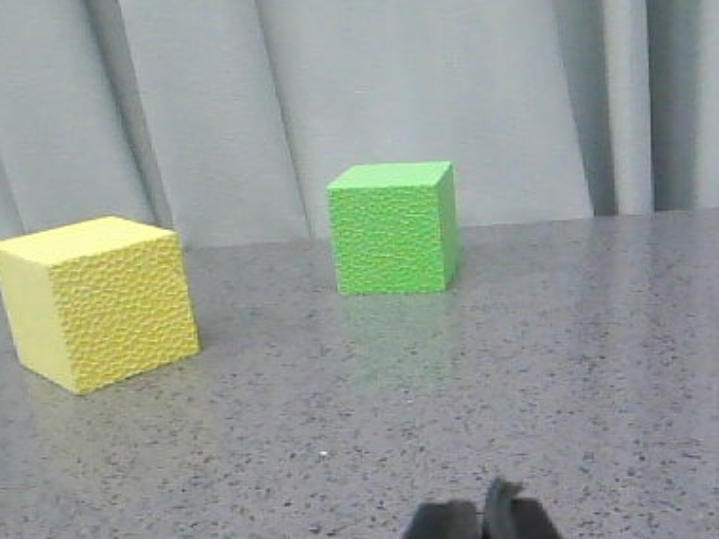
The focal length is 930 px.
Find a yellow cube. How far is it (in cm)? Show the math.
Position in the image: (93, 291)
Edges: (11, 324), (186, 284)
Size in pixels = sqrt((186 - 11)**2 + (324 - 284)**2) = 180 px
Physical size ~ 8.3 cm
Depth = focal length * physical size / size in pixels = 930 * 8.3 / 180 = 42.9 cm
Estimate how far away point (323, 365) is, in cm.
42.1
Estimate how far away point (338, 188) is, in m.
0.494
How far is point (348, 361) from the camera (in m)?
0.424
